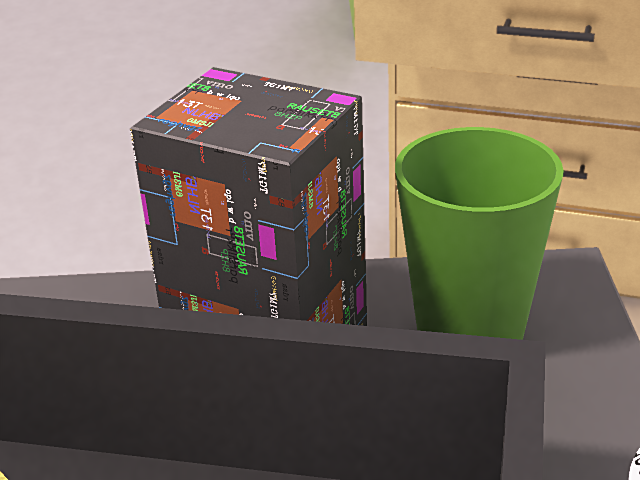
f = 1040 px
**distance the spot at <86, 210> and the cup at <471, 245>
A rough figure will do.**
About 6 feet

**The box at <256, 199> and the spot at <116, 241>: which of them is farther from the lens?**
The spot at <116, 241>

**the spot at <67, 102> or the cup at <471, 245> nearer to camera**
The cup at <471, 245>

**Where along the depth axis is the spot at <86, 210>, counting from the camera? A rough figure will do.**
About 7 feet

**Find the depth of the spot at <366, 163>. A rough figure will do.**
About 7 feet

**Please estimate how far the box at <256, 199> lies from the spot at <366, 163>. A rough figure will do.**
About 6 feet

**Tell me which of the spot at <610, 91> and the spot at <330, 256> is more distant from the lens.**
The spot at <610, 91>

